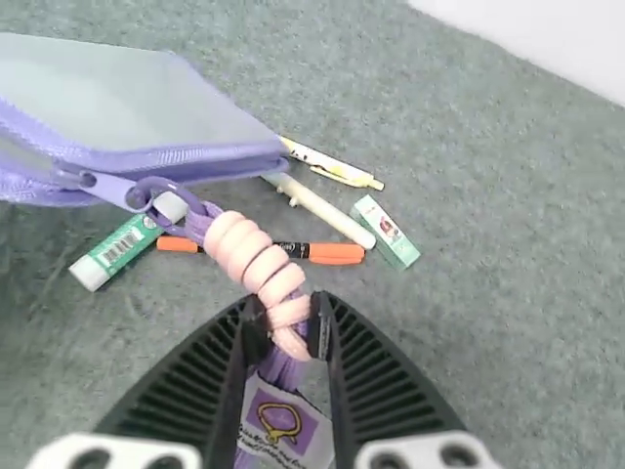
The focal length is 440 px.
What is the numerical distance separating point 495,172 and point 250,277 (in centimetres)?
32.1

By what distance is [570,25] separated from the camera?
432 millimetres

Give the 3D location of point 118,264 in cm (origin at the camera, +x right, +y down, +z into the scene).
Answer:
(-12.1, 1.7, 26.2)

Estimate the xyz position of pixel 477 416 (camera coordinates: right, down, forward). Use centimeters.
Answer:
(10.4, 12.1, 29.6)

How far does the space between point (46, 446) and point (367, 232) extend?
0.231 m

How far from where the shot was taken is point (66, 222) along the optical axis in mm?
280

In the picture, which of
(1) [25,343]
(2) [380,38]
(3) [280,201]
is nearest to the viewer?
(1) [25,343]

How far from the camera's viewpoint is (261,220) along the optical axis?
0.315 m

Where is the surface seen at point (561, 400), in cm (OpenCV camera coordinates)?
(17.1, 11.8, 31.6)

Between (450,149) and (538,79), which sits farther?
(538,79)

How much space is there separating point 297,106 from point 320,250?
0.134 metres

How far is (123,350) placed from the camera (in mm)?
258

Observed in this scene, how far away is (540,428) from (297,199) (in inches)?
9.13

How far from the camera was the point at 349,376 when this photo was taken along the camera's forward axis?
9.9 cm

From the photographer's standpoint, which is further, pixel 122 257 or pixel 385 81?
pixel 385 81

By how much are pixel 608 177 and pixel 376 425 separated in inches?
17.57

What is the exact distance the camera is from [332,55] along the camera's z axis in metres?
0.402

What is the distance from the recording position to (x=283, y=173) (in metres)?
0.327

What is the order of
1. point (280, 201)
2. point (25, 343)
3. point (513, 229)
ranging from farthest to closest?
point (513, 229), point (280, 201), point (25, 343)

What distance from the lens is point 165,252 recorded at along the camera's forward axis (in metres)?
0.287

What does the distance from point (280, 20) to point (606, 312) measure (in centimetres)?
37.7

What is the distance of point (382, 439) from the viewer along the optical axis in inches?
3.17

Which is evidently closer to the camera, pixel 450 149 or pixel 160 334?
pixel 160 334
